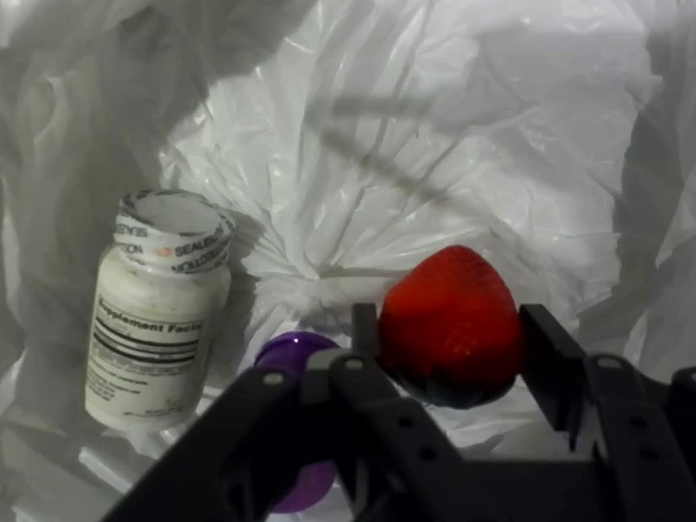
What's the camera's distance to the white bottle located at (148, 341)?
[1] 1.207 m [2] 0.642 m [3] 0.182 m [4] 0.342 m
3

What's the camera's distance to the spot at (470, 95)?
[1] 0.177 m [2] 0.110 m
1

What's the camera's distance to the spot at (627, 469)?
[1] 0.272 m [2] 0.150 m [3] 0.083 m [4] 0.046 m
3

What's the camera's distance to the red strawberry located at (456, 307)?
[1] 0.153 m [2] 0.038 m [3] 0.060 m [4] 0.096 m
1

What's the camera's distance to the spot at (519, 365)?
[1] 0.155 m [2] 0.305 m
1

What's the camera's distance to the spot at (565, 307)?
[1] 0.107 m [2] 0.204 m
2

